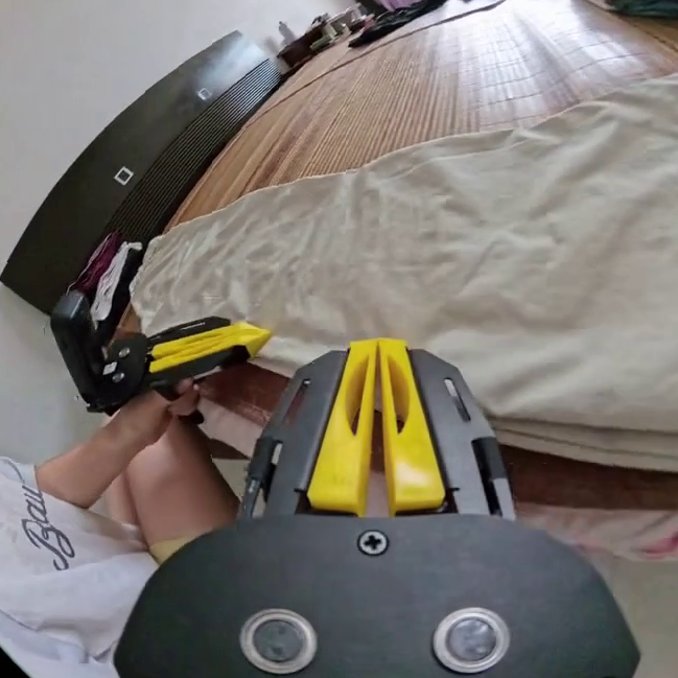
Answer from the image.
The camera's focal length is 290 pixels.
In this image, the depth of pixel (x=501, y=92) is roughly 21.7 centimetres.
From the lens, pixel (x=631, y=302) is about 9.5 centimetres away.
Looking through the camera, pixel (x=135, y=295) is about 61.5 centimetres away.
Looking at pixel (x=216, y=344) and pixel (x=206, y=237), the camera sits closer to pixel (x=216, y=344).
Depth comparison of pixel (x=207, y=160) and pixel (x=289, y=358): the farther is pixel (x=207, y=160).
